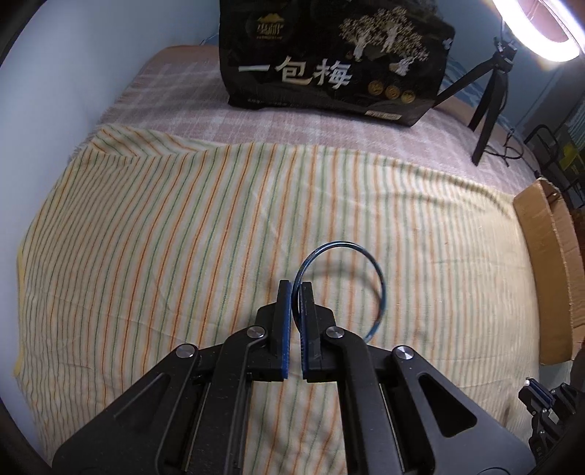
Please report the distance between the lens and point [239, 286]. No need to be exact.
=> about 14 cm
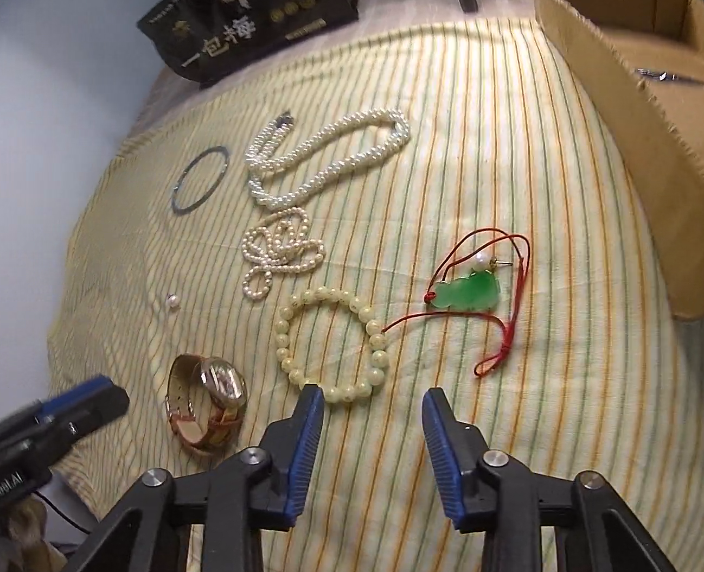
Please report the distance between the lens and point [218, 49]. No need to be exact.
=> about 30 cm
